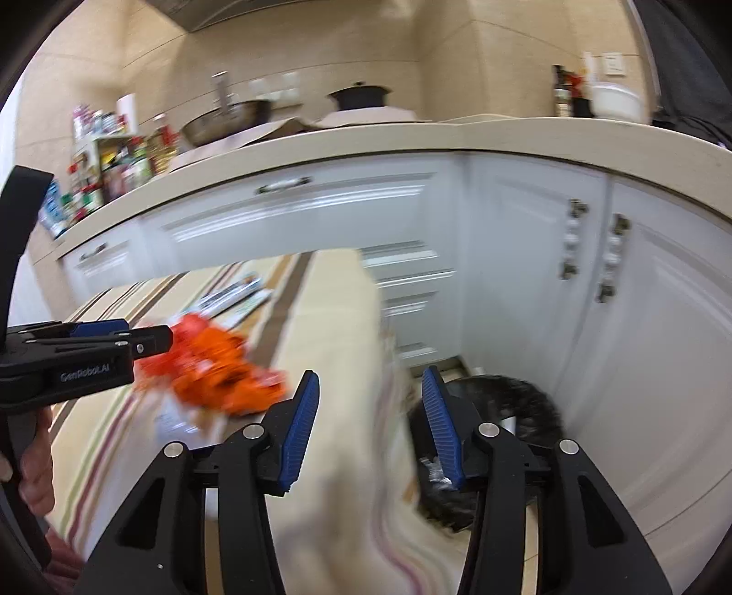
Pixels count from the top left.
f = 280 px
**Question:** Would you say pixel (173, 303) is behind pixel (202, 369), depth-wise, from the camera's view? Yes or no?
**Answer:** yes

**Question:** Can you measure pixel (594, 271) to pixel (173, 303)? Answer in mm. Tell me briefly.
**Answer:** I get 634 mm.

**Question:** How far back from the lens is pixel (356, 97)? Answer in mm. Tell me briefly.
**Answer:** Pixel (356, 97) sits about 658 mm away.

